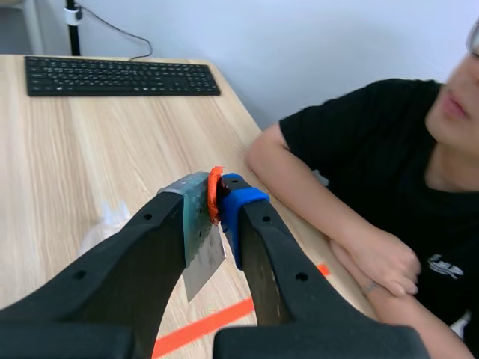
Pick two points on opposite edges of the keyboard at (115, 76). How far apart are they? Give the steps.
True span ~ 40.2 cm
Edges: (26, 76), (212, 76)
Span in pixels = 212 - 26 = 186 px
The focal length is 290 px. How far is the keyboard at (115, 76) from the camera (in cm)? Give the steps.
Distance from the camera = focal length * true span / span in pixels = 290 * 40.2 / 186 = 62.7 cm
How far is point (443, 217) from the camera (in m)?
0.44
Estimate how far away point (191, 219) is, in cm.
11.0
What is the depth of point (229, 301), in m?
0.43
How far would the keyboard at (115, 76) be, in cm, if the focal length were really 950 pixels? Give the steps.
Distance from the camera = focal length * true span / span in pixels = 950 * 40.2 / 186 = 205.3 cm
